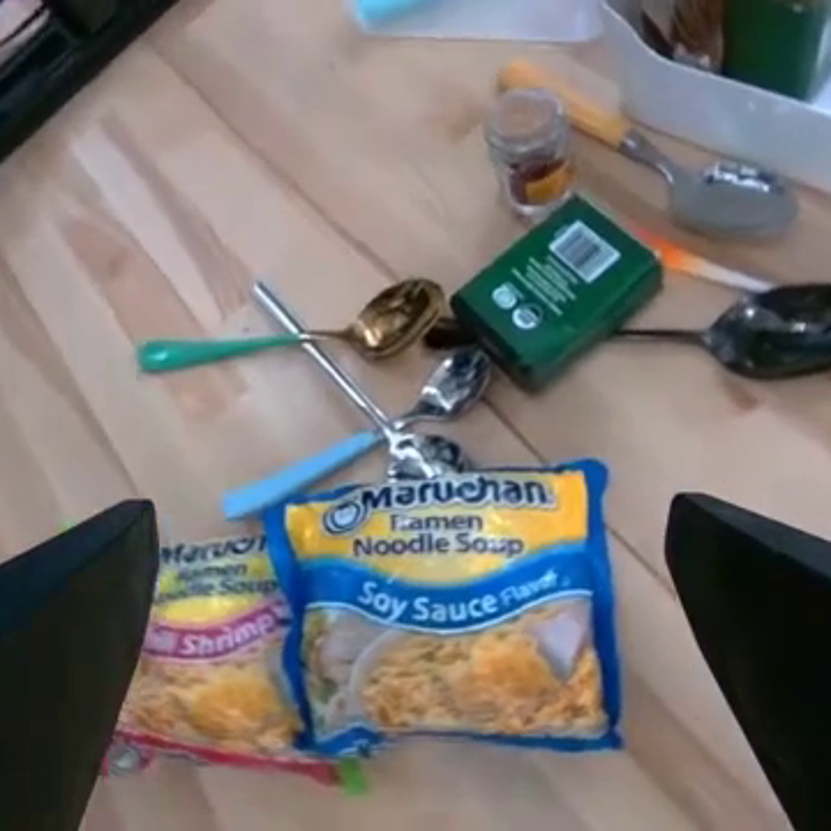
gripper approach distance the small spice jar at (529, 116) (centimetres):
29
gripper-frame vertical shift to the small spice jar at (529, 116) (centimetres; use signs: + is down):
-6
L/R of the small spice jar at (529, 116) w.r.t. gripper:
right
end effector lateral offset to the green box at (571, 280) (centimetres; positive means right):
9
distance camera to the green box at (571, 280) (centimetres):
34
